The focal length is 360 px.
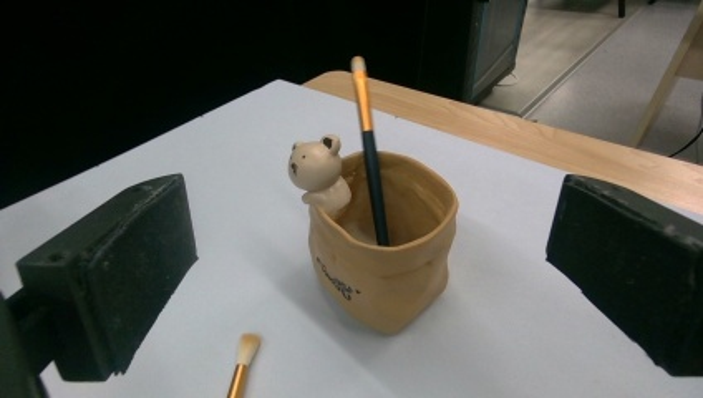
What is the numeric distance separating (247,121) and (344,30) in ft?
3.721

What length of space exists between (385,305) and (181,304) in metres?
0.139

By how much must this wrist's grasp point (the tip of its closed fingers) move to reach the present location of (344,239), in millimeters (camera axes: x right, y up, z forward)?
(-12, -12, 52)

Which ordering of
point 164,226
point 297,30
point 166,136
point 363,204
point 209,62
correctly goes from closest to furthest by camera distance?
1. point 164,226
2. point 363,204
3. point 166,136
4. point 209,62
5. point 297,30

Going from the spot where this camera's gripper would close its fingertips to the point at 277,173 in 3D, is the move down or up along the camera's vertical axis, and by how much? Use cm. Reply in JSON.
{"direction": "up", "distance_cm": 3.0}

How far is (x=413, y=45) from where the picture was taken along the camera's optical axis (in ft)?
4.122

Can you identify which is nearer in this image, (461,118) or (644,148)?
(461,118)

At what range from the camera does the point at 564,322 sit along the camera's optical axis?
199 millimetres

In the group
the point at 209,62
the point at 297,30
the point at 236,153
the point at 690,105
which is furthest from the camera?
the point at 690,105

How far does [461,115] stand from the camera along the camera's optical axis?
420mm

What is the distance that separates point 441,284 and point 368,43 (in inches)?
52.47

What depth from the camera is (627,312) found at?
7.1 centimetres

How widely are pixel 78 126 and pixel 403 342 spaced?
2.709 ft

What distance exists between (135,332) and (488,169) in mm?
289

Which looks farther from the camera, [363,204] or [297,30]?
[297,30]

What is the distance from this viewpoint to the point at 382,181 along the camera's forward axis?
0.216 meters

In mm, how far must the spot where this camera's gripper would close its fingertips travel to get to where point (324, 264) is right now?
94

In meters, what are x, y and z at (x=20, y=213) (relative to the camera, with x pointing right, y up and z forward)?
(-0.305, -0.013, 0.331)

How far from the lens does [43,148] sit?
693 mm

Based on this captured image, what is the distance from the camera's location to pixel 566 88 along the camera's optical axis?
1.789 metres

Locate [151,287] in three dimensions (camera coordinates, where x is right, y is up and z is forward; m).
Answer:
(-0.039, -0.018, 0.070)

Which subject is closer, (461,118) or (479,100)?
(461,118)

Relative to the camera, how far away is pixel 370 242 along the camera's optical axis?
23.9 cm

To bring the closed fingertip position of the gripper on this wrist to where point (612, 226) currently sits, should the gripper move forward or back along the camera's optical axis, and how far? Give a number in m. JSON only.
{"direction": "back", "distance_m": 0.039}

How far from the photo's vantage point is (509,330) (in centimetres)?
19.9

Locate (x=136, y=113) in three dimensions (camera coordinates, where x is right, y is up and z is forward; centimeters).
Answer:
(-50.3, 20.0, 84.3)

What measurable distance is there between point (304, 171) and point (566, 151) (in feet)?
0.963
